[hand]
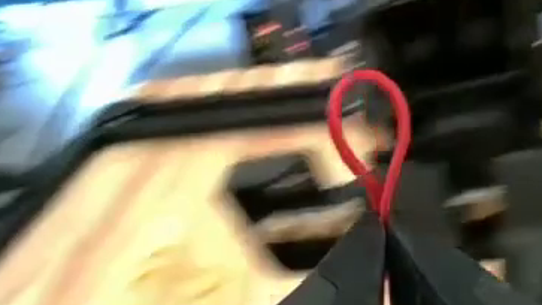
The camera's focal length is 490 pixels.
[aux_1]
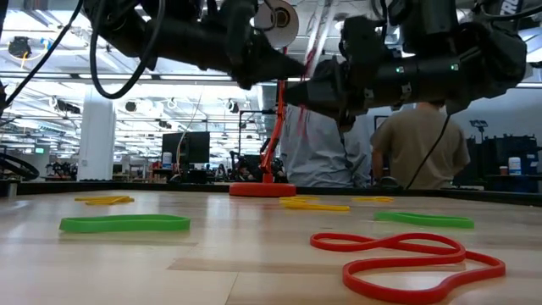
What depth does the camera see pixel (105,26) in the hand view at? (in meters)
Approximately 4.3 meters.
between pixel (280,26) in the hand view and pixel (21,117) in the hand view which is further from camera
Pixel (21,117) in the hand view.
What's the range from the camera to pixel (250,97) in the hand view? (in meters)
Approximately 0.6 meters.
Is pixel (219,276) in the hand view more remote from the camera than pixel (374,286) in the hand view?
Yes.
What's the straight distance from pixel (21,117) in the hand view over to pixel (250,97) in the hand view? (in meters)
Approximately 3.0 meters.
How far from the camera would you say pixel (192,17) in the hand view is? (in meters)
Approximately 4.1 meters.
